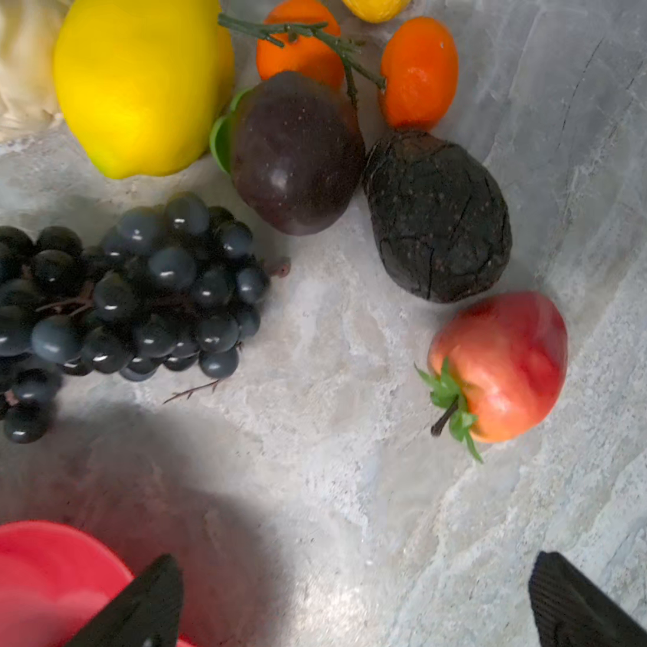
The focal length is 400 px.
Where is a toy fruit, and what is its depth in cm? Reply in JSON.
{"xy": [499, 352], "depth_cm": 16.7}
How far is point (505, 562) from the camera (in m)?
0.218
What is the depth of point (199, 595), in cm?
21.8
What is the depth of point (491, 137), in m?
0.211
